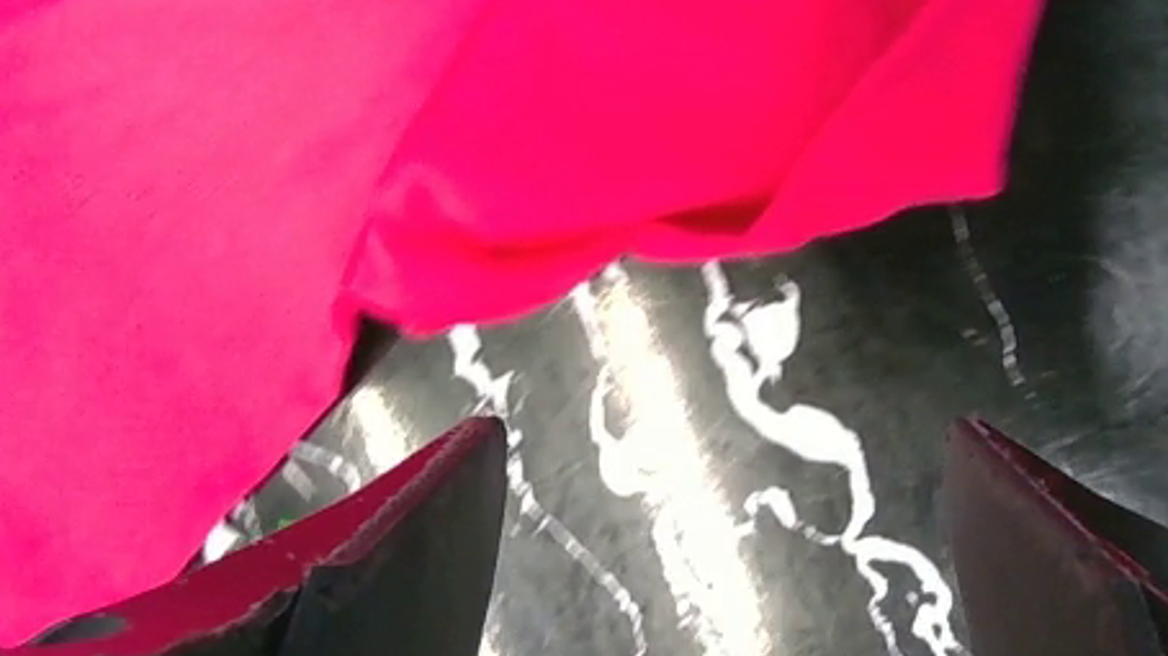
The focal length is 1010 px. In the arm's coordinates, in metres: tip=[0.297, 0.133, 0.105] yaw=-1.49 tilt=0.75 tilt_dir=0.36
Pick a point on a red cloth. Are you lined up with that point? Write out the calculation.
Red cloth: pixel (325, 6)
Where the gripper would land if lowered vertically: (826, 336)
Error right in the picture ≈ -0.112 m
Error up in the picture ≈ 0.077 m
Picture right, in the arm's axes = (cos(yaw), sin(yaw)) = (cos(-1.49), sin(-1.49)) = (0.081, -0.997)
Picture up, in the arm's axes = (-sin(yaw), cos(yaw)) = (0.997, 0.081)
Move = error right × picture right + error up × picture up = -0.112 × (0.081, -0.997) + 0.077 × (0.997, 0.081) = (0.068, 0.118) m
Target = tip + move = (0.297, 0.133) + (0.068, 0.118) = (0.365, 0.251) m
Length of the move = √(0.068² + 0.118²) = 0.136 m
Lined up (within 0.02 m)? 0.136 ≥ 0.02, so no
